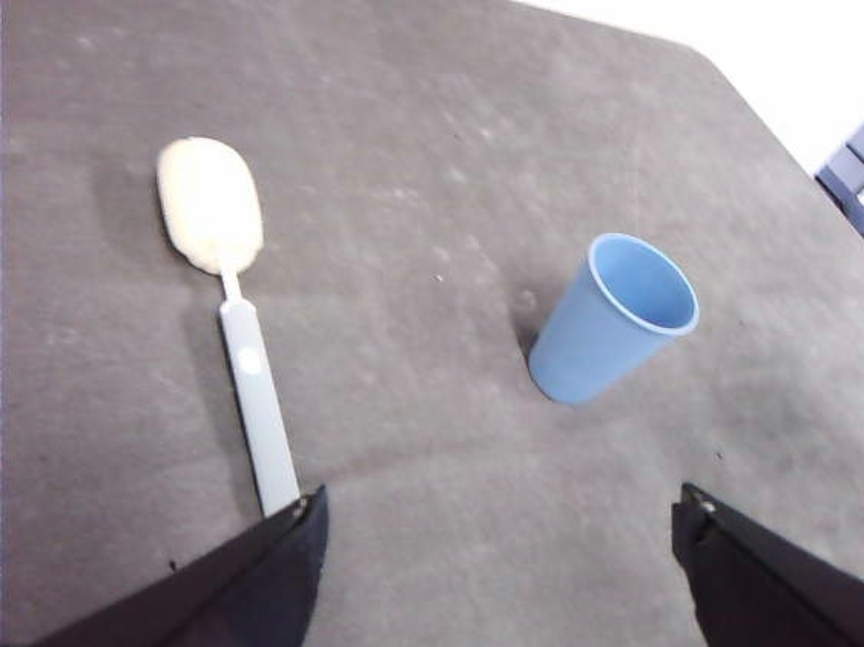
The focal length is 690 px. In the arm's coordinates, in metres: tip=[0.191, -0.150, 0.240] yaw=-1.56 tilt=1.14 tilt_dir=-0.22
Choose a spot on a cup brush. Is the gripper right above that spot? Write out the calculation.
Cup brush: pixel (232, 307)
Where the gripper would land: below the picture
Offset right in the picture ≈ -0.071 m
Offset up in the picture ≈ 0.225 m
Picture right, in the arm's axes = (cos(yaw), sin(yaw)) = (cos(-1.56), sin(-1.56)) = (0.011, -1.000)
Picture up, in the arm's axes = (-sin(yaw), cos(yaw)) = (1.000, 0.011)
Move = offset right * picture right + offset up * picture up = -0.071 * (0.011, -1.000) + 0.225 * (1.000, 0.011) = (0.224, 0.073) m
Target = tip + move = (0.191, -0.150) + (0.224, 0.073) = (0.415, -0.077) m
Distance to move = sqrt(0.224^2 + 0.073^2) = 0.236 m
Lined up (within 0.02 m)? 0.236 >= 0.02, so no
